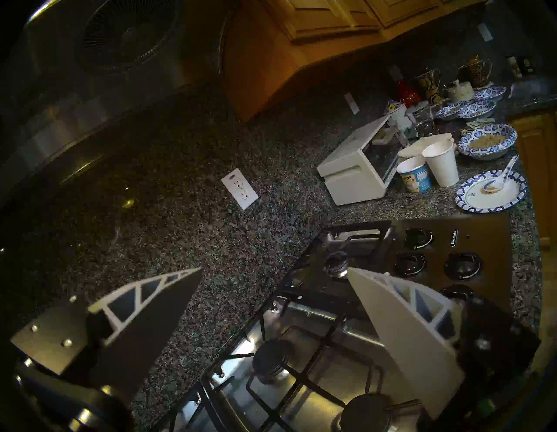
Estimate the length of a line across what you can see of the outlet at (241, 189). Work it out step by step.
Actual span ≈ 11.1 cm
Edge pixels: (229, 173), (251, 204)
Span in pixels = sqrt((251 - 229)^2 + (204 - 173)^2) = 38 px
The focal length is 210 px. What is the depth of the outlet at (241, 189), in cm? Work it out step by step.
Distance from the camera = focal length * actual span / span in pixels = 210 * 11.1 / 38 = 61.3 cm
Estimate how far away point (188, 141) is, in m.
0.561
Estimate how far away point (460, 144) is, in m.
0.550
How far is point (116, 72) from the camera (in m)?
0.348
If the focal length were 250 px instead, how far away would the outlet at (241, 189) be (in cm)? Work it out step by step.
Distance from the camera = focal length * actual span / span in pixels = 250 * 11.1 / 38 = 73.0 cm
